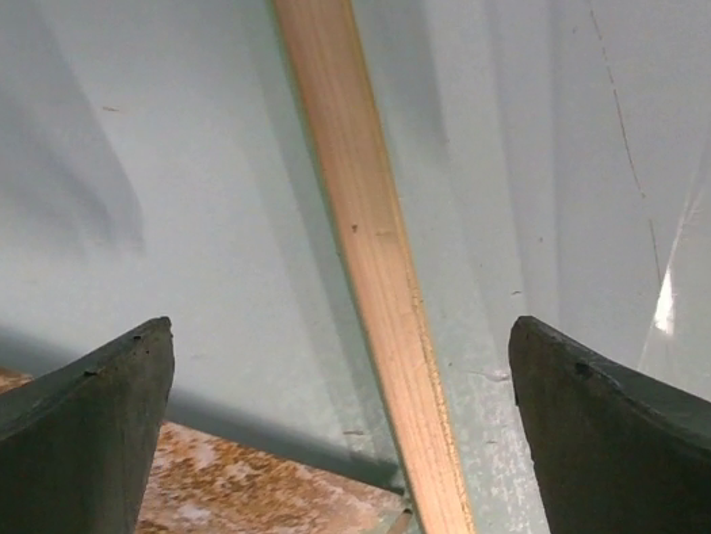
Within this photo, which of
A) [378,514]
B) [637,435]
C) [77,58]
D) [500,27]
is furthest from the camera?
[378,514]

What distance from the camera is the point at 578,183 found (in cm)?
18.4

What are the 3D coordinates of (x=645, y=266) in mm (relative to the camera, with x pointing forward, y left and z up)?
(202, -100, 0)

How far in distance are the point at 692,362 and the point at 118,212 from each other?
21.2 centimetres

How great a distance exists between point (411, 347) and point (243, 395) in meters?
0.06

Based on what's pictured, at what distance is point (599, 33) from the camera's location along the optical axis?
0.17m

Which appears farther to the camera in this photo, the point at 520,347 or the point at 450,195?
the point at 450,195

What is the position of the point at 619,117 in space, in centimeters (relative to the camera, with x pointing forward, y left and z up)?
(17.8, -8.1, 4.6)

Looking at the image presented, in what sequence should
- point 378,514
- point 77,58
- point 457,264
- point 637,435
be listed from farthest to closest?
1. point 378,514
2. point 457,264
3. point 77,58
4. point 637,435

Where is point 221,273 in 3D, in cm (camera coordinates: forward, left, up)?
(16.8, 3.9, -0.2)

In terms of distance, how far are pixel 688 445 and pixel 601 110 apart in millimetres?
129

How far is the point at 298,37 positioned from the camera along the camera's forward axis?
0.14 m

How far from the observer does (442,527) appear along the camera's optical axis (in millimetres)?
214

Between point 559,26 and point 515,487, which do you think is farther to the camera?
point 515,487

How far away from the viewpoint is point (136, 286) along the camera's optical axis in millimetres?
163

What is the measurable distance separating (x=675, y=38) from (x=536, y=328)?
0.11 meters

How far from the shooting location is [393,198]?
163mm

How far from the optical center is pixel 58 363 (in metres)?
0.17

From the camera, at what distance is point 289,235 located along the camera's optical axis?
0.17m

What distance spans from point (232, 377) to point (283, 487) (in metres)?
0.04

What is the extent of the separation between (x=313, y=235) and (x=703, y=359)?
16.3cm

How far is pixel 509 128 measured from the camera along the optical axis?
6.76 inches

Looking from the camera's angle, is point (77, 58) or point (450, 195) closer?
point (77, 58)
